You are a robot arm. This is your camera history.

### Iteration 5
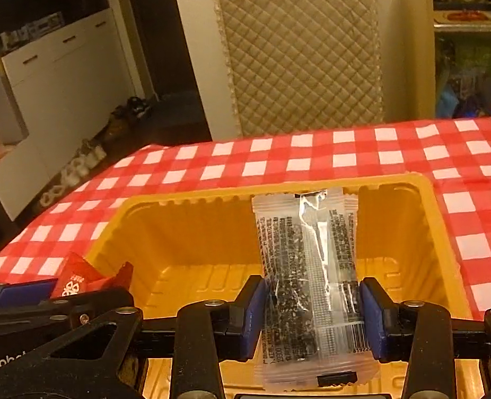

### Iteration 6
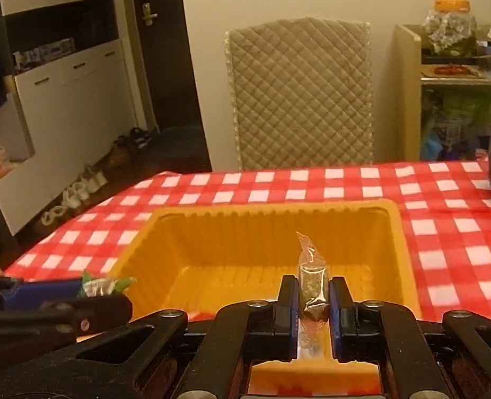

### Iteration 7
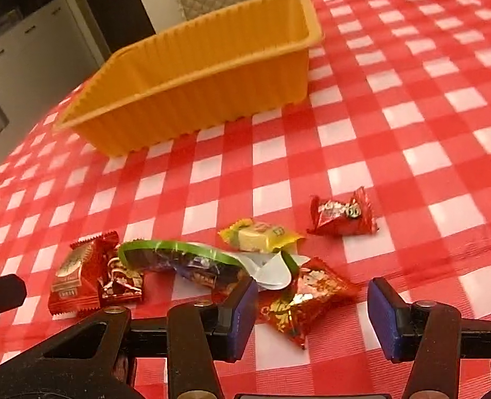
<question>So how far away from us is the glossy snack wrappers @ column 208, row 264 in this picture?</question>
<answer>About 0.213 m.</answer>
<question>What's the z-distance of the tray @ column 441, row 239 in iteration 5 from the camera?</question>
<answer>About 0.233 m.</answer>
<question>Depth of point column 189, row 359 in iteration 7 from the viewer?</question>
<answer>About 0.073 m.</answer>
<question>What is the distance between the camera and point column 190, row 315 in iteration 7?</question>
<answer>About 0.092 m.</answer>
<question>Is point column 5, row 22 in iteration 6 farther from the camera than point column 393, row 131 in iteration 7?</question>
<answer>Yes.</answer>
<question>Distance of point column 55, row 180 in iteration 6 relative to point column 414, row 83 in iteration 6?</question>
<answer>About 2.212 m.</answer>
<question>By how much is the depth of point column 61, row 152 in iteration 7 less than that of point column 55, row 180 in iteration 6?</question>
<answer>1.877 m.</answer>
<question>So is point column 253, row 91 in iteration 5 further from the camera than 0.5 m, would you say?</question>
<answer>Yes.</answer>
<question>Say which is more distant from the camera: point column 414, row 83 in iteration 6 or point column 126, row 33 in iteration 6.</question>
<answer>Point column 126, row 33 in iteration 6.</answer>
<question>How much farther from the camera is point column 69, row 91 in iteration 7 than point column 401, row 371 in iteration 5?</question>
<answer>2.525 m.</answer>
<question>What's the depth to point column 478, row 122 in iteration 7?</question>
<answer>About 0.255 m.</answer>
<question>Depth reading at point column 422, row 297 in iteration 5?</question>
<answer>About 0.241 m.</answer>
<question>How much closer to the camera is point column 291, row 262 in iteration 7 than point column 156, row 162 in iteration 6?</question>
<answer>2.640 m.</answer>
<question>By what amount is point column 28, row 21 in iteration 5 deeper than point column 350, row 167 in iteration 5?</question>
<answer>About 1.687 m.</answer>
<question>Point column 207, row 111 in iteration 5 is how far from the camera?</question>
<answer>About 1.467 m.</answer>
